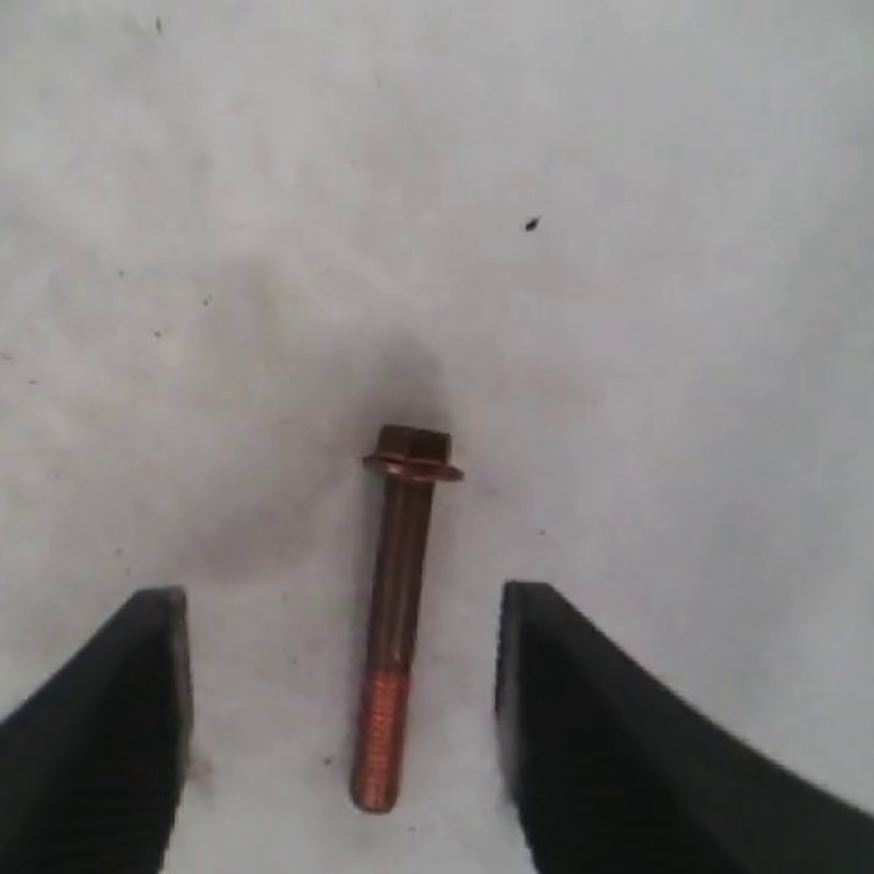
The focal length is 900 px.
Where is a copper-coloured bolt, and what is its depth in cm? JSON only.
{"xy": [397, 621], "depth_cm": 17.8}
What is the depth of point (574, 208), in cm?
20.8
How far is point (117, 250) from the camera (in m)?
0.18
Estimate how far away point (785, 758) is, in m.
0.21
